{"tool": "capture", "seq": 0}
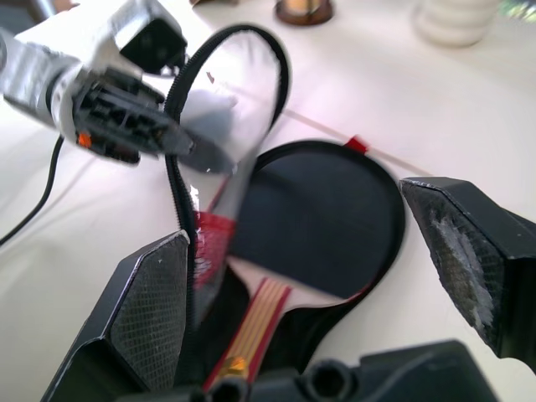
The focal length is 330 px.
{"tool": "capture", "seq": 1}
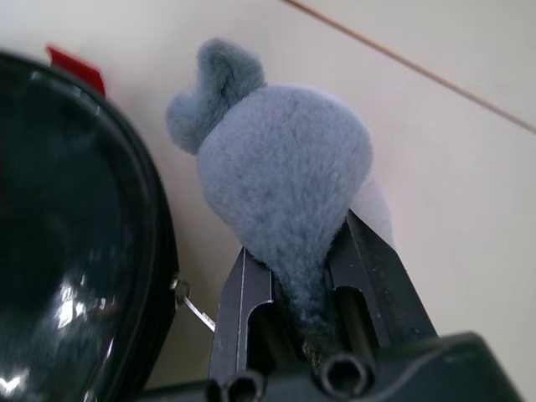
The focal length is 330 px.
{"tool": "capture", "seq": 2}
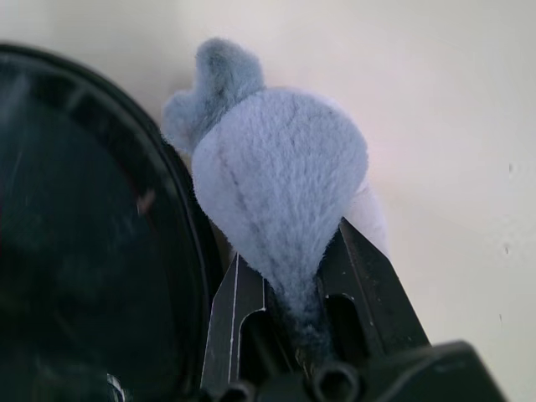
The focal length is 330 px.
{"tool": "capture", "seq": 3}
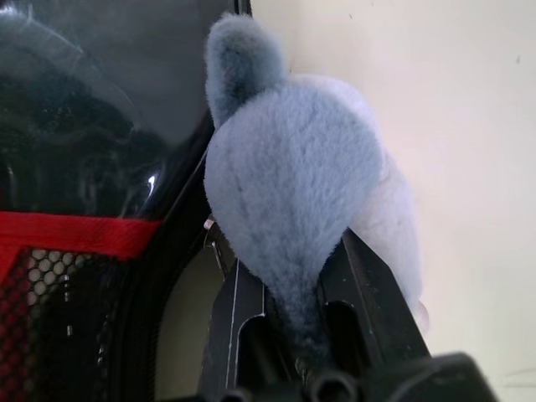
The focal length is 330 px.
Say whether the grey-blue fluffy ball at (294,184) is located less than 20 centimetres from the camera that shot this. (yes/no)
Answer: yes
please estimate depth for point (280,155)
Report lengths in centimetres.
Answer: I'd estimate 6.4 centimetres.
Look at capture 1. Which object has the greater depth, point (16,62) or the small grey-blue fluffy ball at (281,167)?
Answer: Point (16,62) lies farther out.
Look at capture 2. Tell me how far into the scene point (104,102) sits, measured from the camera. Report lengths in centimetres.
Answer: Depth: 11.8 centimetres.
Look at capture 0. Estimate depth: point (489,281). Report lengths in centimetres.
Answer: 6.4 centimetres from the camera.
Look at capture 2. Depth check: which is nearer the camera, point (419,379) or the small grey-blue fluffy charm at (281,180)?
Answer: Should be point (419,379).
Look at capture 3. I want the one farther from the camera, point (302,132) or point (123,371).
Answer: Point (123,371), by depth.
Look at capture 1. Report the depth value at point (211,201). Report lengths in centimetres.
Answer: That's 7.7 centimetres.
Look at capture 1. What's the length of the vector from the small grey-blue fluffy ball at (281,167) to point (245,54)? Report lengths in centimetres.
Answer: Estimated: 3.6 centimetres.
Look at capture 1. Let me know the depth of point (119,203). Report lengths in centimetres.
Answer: It's about 11.1 centimetres away.
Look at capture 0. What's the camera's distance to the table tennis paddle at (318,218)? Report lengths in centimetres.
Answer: It's roughly 31.7 centimetres from the lens.
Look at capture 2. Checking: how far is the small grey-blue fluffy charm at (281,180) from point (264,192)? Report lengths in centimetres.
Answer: Just about 0.4 centimetres.
